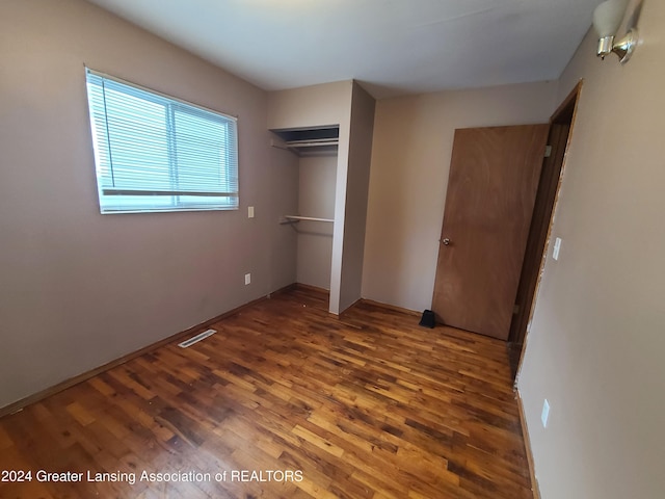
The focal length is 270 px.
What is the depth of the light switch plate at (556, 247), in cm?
168.2
